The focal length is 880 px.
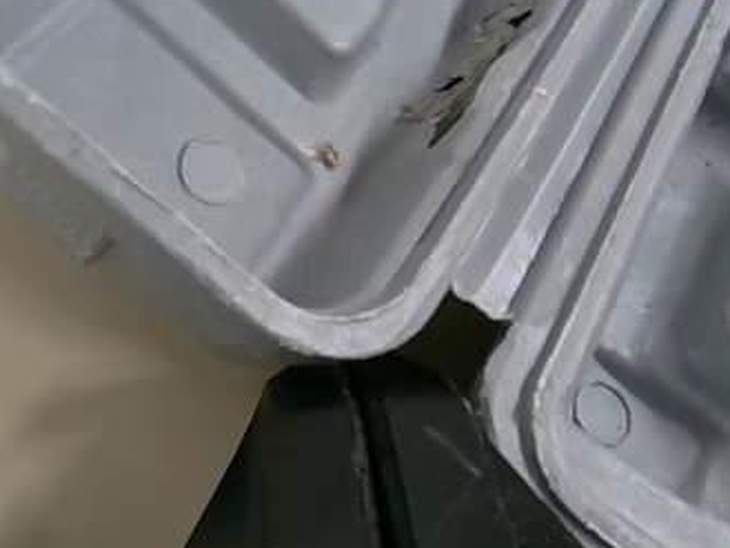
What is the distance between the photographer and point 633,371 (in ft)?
0.376

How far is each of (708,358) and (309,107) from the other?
59 millimetres

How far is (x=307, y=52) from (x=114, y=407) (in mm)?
49

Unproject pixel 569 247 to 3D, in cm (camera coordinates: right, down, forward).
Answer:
(2.1, -0.3, 9.2)

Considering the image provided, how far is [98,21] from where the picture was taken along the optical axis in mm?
99

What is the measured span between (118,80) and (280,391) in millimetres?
45

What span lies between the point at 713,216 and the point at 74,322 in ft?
0.298

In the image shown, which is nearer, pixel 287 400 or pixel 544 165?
pixel 287 400

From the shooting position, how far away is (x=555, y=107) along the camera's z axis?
0.100m

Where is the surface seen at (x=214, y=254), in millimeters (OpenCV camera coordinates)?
(-12, -2, 70)

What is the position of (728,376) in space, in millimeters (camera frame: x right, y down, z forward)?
(45, 13, 114)

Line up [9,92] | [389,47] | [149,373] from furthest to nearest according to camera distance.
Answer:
[389,47] → [149,373] → [9,92]

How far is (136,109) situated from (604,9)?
58mm

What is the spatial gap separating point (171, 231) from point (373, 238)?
0.089 ft

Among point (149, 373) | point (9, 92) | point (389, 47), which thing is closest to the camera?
point (9, 92)

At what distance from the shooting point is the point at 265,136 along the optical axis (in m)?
0.104

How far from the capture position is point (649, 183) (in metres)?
0.102

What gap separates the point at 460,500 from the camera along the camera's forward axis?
0.066 metres

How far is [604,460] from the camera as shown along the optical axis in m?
0.086

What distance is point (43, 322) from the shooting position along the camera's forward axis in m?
0.093

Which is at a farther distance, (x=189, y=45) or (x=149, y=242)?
(x=189, y=45)

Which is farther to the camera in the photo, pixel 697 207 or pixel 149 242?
pixel 697 207

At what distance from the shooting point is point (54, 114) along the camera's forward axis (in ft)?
0.220
